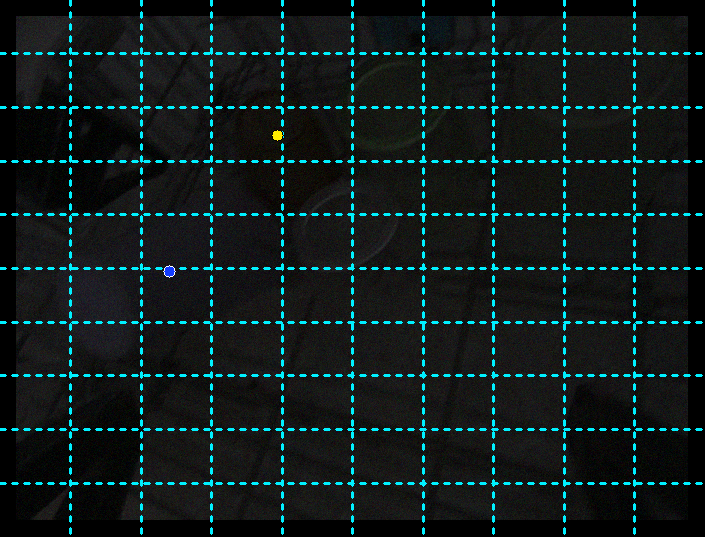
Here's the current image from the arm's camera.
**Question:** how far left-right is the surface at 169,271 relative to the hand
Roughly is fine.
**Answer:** left: 10 cm

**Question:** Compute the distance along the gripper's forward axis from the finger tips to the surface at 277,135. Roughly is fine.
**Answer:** roughly 22 cm

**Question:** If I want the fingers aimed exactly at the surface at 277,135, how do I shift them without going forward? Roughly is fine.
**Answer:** left: 5 cm, up: 1 cm

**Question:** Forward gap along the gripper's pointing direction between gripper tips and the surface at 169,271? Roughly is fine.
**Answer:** roughly 15 cm

